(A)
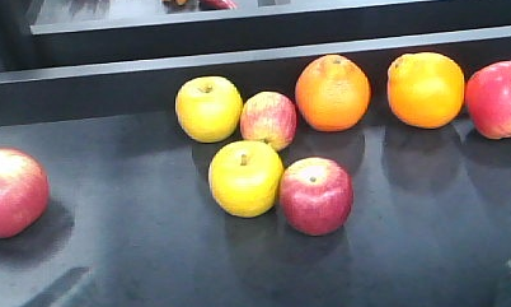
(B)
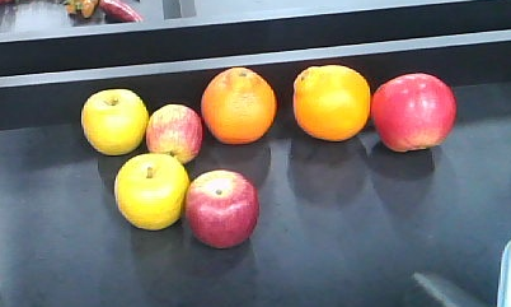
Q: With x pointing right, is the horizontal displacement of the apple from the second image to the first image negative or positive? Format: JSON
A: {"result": "positive"}
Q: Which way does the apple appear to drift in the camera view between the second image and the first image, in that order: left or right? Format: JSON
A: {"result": "right"}
